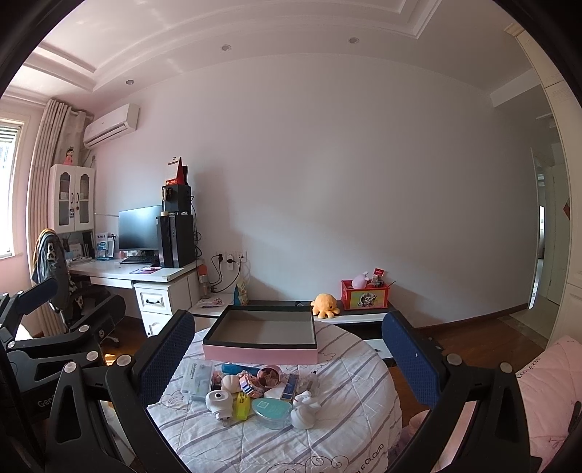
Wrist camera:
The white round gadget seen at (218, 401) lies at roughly 304mm from the camera.
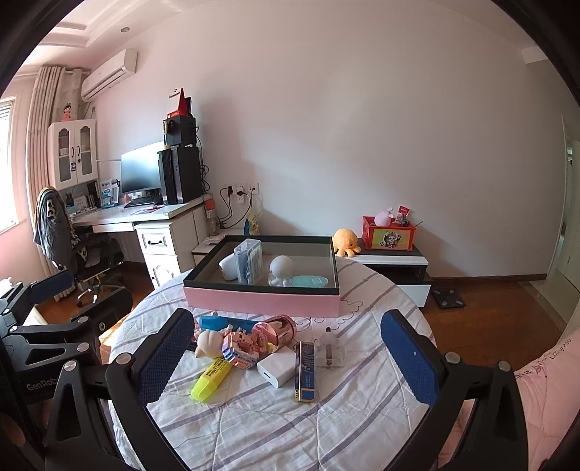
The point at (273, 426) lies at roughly 184mm from the camera.
